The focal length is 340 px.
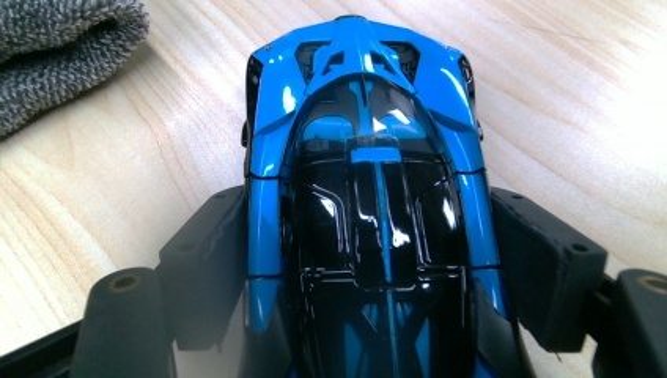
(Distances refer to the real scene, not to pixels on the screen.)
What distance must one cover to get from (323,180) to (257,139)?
0.022 meters

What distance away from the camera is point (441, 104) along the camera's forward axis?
3.42 inches

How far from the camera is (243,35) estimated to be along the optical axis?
133mm

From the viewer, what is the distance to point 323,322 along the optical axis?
6.4 centimetres

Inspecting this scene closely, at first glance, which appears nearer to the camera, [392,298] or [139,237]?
[392,298]

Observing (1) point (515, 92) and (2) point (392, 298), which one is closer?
(2) point (392, 298)

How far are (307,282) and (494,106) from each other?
0.098 metres

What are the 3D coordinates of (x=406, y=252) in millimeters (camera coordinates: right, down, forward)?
(14, 12, 65)

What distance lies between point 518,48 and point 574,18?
3.0 centimetres

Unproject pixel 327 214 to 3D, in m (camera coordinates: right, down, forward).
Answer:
(-0.001, 0.005, 0.068)

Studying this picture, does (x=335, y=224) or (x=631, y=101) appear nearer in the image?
(x=335, y=224)

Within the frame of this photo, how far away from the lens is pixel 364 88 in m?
0.087

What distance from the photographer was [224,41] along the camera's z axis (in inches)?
5.21

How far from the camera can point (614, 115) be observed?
0.401ft

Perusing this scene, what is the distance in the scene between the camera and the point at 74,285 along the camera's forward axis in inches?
3.98

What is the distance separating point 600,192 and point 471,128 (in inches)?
2.50

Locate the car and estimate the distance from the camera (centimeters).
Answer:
(370,180), 6.8 centimeters

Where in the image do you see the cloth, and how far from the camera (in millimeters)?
(63, 48), 111 millimeters

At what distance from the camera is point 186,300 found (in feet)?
0.204
